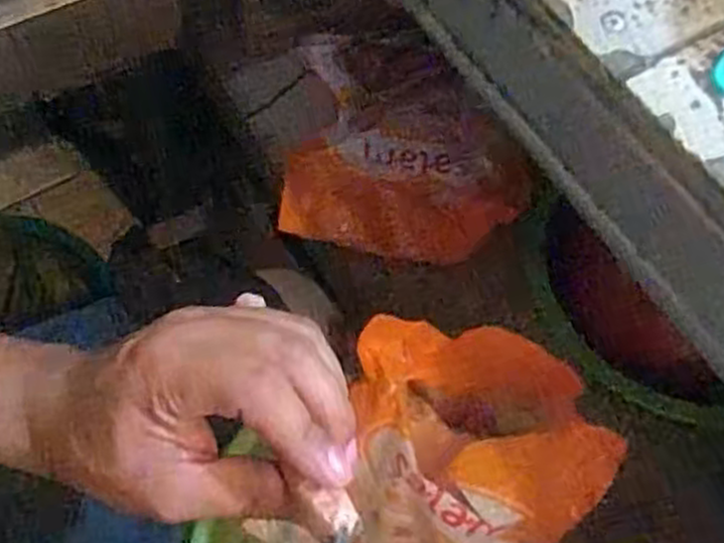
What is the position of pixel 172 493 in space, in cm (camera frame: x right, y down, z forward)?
(-7.1, 8.1, 29.7)

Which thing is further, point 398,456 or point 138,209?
point 138,209

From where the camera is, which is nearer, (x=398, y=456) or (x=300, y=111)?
(x=398, y=456)

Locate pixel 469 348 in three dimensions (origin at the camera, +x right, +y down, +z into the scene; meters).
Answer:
(0.073, 0.051, 0.564)

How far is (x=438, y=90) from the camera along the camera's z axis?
27.90 inches

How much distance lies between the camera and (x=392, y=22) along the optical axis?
723mm

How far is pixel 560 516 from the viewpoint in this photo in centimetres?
58.2

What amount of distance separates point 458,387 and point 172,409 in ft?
1.088

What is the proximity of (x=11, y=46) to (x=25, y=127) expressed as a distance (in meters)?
0.096

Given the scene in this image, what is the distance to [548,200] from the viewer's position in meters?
0.673

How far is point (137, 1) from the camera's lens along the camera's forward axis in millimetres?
622

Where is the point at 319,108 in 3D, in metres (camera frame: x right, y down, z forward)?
(-0.045, -0.167, 0.780)

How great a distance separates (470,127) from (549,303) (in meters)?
0.165

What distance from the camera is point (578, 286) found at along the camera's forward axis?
2.222ft

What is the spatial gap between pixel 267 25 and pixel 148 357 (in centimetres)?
50.6

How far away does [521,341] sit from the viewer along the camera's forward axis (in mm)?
564

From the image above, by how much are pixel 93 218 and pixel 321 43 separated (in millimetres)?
301

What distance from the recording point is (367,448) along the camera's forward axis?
0.558 m

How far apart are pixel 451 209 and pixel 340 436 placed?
42.0 centimetres

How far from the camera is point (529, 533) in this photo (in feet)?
1.934
